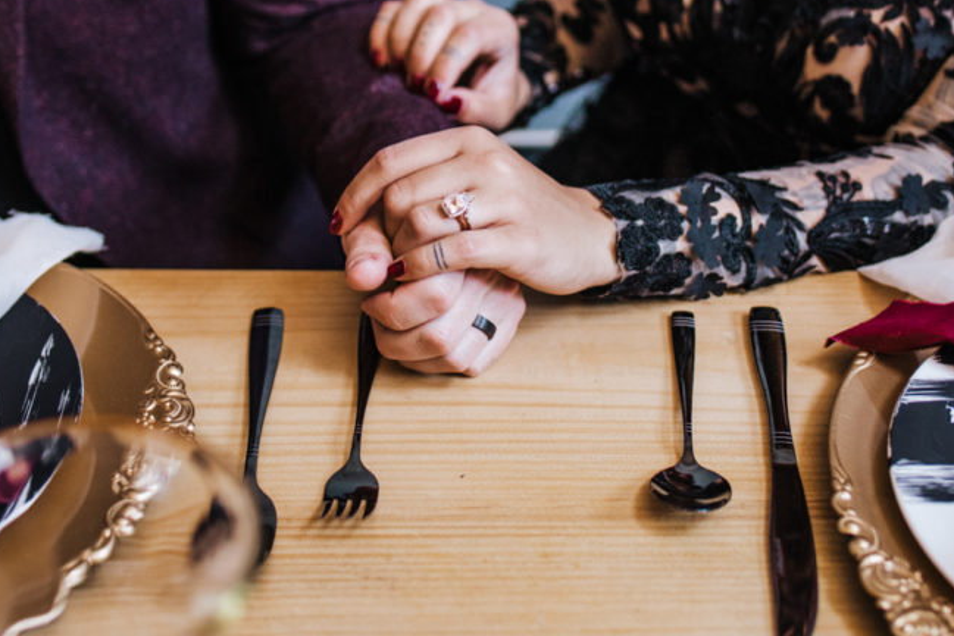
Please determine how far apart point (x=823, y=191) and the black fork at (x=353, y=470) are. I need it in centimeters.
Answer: Approximately 39.2 cm
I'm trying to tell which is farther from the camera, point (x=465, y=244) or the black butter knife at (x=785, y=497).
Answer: Point (x=465, y=244)
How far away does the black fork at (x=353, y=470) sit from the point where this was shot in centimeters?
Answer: Approximately 72.6 cm
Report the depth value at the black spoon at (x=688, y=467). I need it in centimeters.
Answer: Approximately 72.1 cm
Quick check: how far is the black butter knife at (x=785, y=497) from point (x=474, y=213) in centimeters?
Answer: Approximately 23.3 cm
